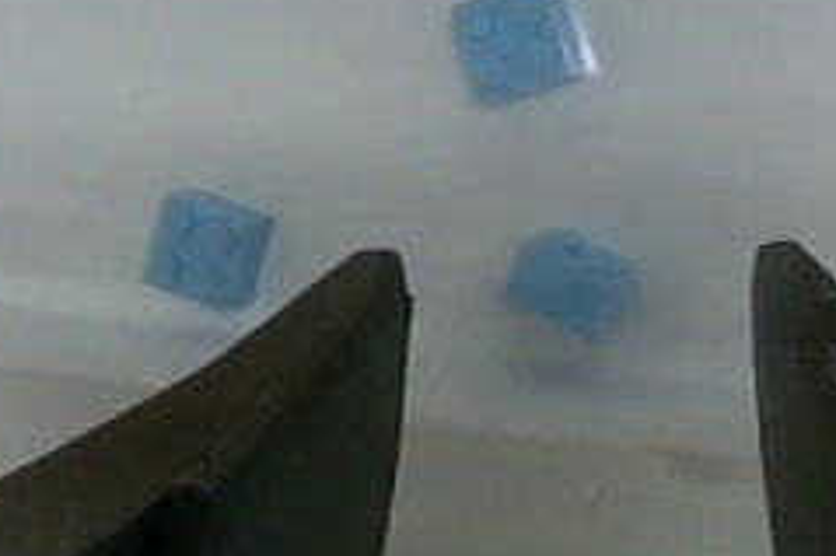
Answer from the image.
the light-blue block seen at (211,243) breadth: 19 mm
